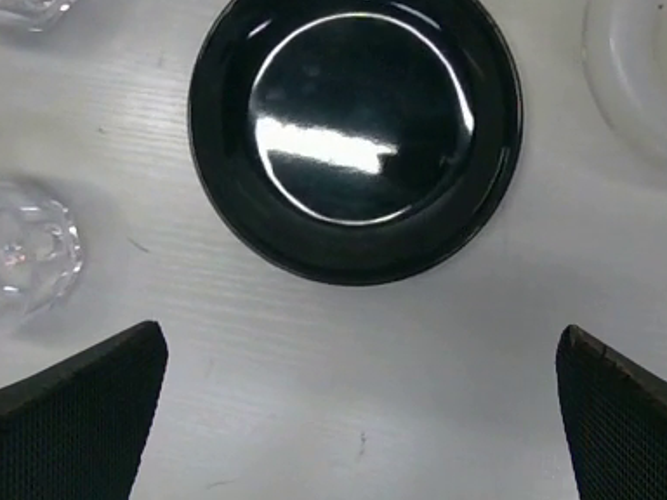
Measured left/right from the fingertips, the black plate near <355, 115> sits 0.9 cm to the left.
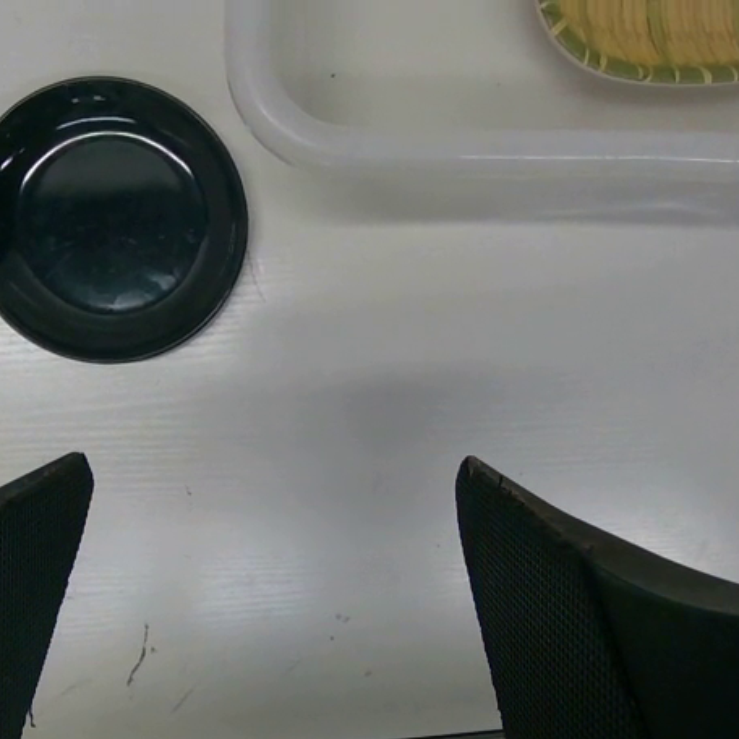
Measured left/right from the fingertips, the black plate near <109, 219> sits 9.7 cm to the left.
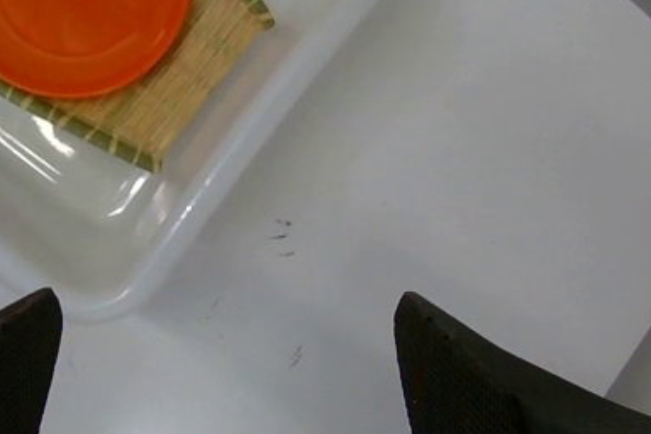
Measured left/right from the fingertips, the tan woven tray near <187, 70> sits 3.8 cm to the left.
